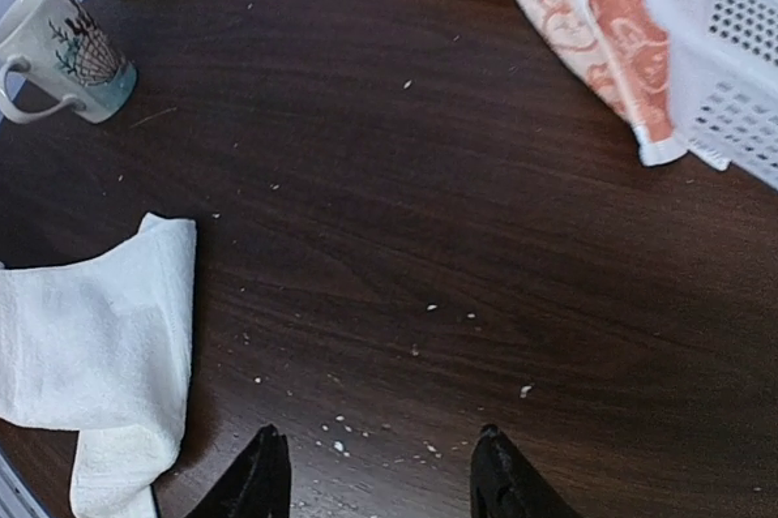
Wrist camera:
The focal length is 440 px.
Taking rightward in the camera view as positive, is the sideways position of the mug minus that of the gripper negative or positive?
Negative
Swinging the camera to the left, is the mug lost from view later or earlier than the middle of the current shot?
Later
